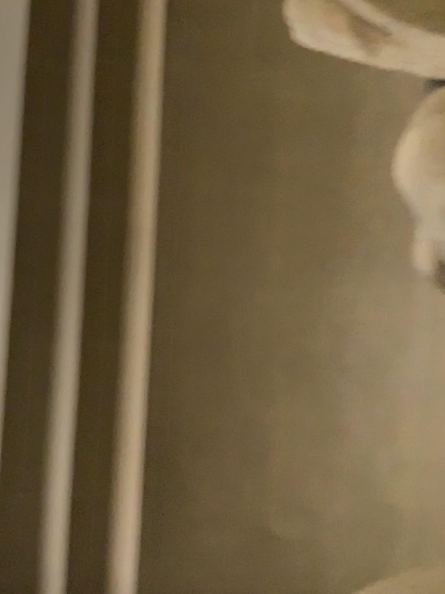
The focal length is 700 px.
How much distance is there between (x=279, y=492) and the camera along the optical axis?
97.8 inches

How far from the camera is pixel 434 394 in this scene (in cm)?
239

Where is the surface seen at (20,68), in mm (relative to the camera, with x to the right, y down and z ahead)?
(-740, -837, 2604)

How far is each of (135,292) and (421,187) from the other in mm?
1352

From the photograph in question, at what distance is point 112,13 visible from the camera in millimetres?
2546

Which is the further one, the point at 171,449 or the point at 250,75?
the point at 250,75

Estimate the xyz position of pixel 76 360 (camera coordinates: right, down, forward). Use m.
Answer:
(-0.50, 0.22, 2.42)

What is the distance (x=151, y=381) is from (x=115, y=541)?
56 centimetres

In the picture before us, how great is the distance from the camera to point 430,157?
1244 mm

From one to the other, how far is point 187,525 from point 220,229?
40.7 inches

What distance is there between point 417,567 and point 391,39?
50.0 inches

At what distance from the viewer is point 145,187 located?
7.94ft

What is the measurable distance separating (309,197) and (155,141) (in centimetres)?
59

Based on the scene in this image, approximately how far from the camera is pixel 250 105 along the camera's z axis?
8.45 feet

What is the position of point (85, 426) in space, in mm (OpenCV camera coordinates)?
(-471, 449, 2448)

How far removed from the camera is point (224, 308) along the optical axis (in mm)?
2506

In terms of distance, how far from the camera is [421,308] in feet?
7.99

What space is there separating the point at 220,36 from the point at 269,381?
49.8 inches

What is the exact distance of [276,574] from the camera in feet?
8.07
